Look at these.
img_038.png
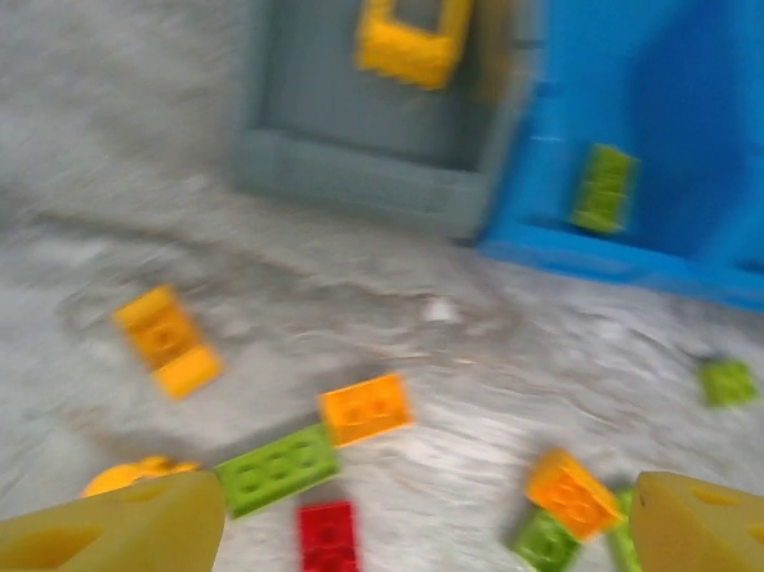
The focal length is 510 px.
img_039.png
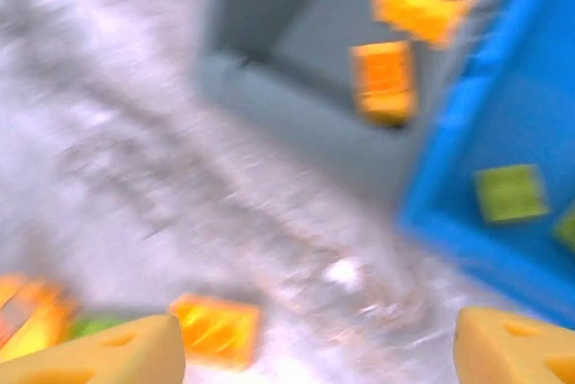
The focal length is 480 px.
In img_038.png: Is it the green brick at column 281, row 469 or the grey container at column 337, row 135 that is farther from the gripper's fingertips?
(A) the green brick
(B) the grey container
B
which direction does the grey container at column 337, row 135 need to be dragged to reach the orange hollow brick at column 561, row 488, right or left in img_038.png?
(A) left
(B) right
B
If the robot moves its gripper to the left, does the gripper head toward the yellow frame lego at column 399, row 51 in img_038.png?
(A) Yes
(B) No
A
